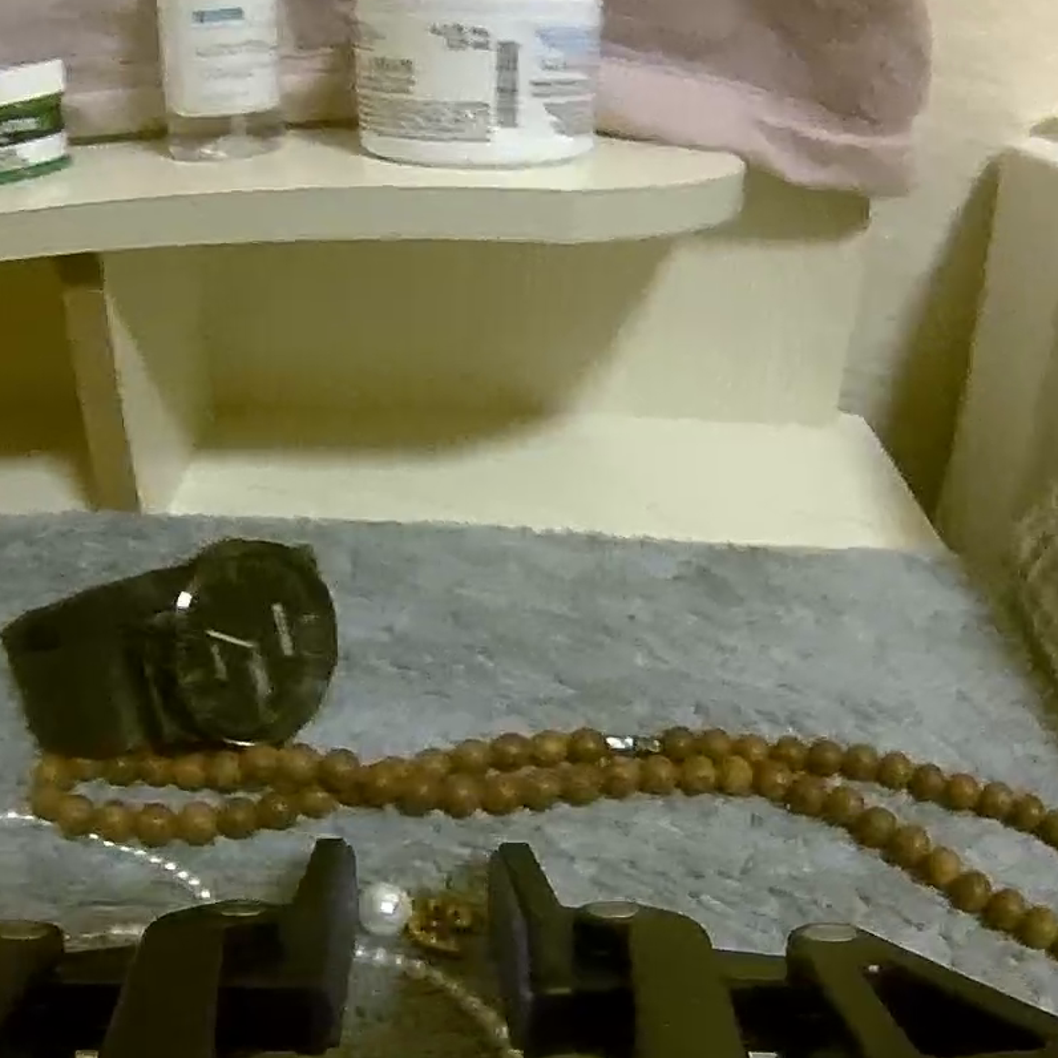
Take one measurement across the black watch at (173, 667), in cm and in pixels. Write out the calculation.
Actual size: about 7.0 cm
Edge pixels: (26, 717), (335, 614)
Size in the image = sqrt((335 - 26)^2 + (717 - 614)^2) = 326 px
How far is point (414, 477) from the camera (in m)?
0.302
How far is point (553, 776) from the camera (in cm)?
18.9
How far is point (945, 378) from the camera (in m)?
0.342
